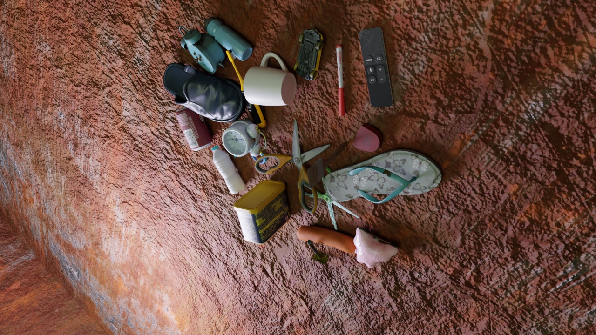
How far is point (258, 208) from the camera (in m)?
1.020
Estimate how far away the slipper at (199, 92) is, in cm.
102.9
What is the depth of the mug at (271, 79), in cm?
90.8
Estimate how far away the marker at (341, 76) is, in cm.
84.6
